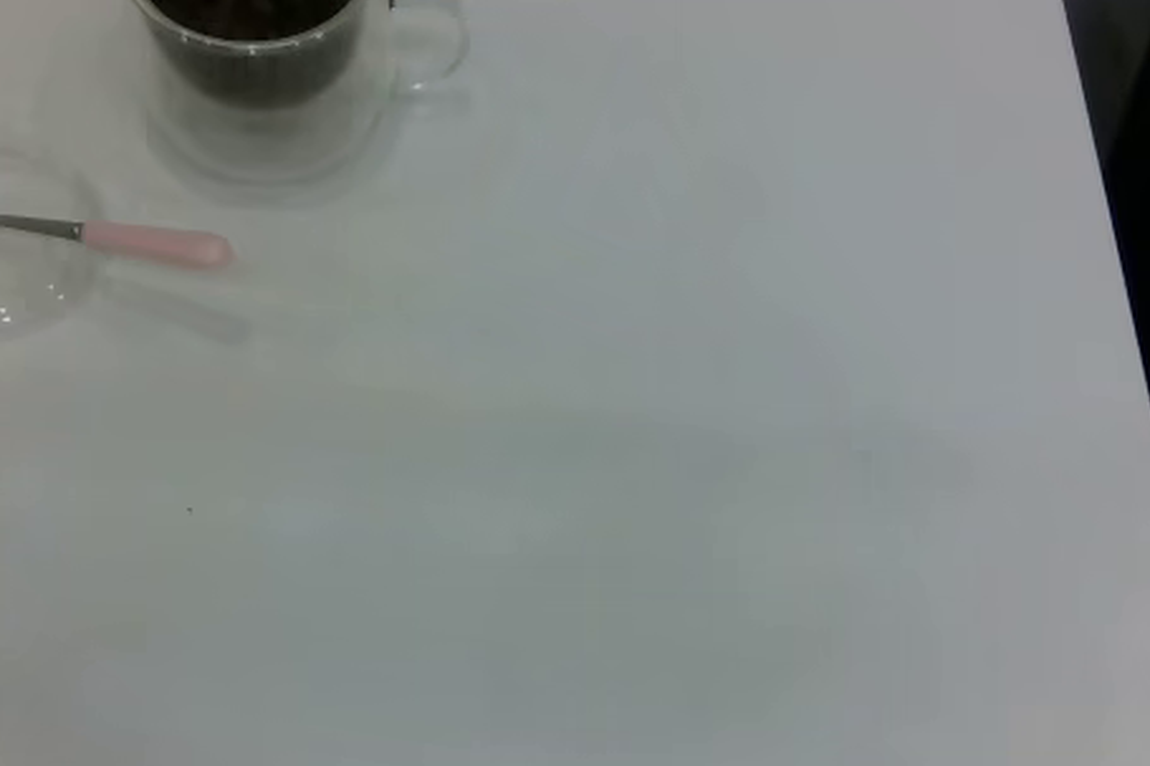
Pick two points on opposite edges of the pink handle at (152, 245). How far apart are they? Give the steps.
Actual span ≈ 5.5 cm
Edge pixels: (81, 238), (232, 254)
Span in the image = sqrt((232 - 81)^2 + (254 - 238)^2) = 152 px
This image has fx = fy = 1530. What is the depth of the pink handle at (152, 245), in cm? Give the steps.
Distance = focal length * actual span / span in the image = 1530 * 5.5 / 152 = 55.4 cm
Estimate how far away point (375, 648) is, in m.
0.495
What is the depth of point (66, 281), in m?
0.554
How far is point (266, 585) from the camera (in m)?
0.504
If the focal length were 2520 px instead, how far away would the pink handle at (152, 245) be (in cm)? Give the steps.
Distance = focal length * actual span / span in the image = 2520 * 5.5 / 152 = 91.2 cm
